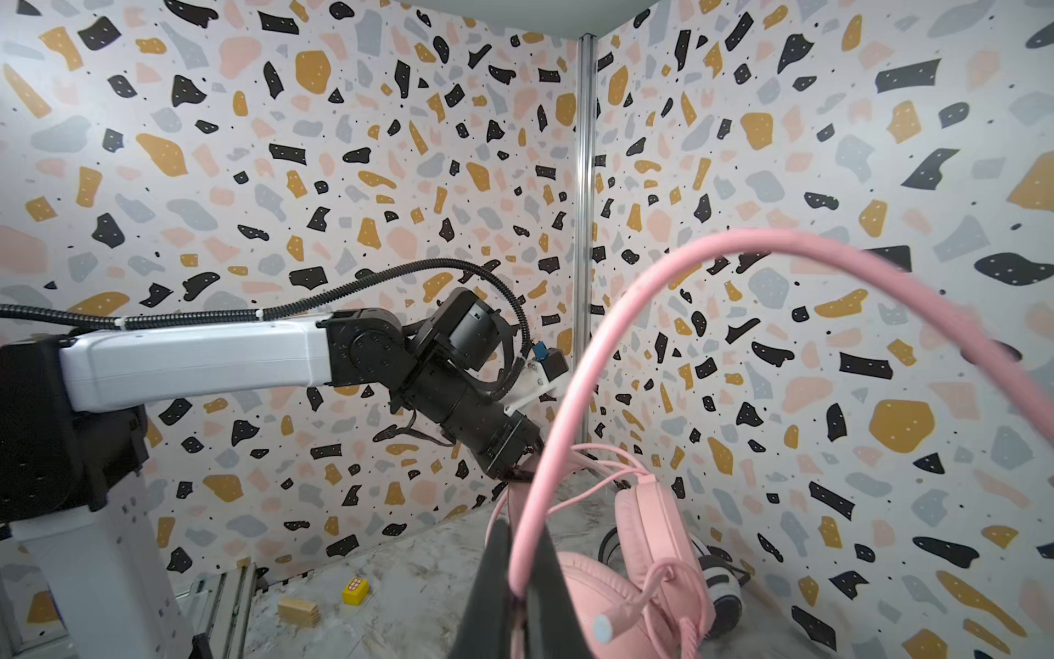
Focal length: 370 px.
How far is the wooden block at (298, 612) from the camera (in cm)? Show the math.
Real size ≈ 6.7 cm
Edge pixels: (277, 607), (319, 618)
Apparent size = sqrt((319 - 277)^2 + (618 - 607)^2) = 43 px
Depth = focal length * real size / apparent size = 370 * 6.7 / 43 = 57.7 cm
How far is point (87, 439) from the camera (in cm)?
27.7
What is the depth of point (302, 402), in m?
0.679
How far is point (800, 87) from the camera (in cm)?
51.0
